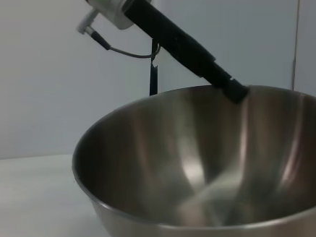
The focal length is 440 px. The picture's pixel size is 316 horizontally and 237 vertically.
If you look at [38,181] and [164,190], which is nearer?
[164,190]

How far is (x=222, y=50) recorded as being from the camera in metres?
0.80

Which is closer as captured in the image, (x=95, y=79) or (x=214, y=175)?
(x=214, y=175)

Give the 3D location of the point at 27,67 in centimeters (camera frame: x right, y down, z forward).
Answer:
(-24.4, -9.5, 82.6)

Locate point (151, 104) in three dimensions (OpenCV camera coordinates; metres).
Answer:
(-0.006, -0.013, 0.429)

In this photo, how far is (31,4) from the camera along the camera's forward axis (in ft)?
2.66

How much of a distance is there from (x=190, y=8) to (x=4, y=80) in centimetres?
38.2

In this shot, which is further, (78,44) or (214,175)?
(78,44)

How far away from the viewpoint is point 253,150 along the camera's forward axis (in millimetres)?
417

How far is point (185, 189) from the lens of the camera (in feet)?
1.39

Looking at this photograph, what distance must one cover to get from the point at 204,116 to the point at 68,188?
1.014 ft

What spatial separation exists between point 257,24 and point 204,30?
0.14m

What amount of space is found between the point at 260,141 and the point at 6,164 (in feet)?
1.78

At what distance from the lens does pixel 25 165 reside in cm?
79.7

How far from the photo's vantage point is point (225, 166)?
42.8 cm

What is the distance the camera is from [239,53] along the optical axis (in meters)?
0.76

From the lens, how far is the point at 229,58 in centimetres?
78.7
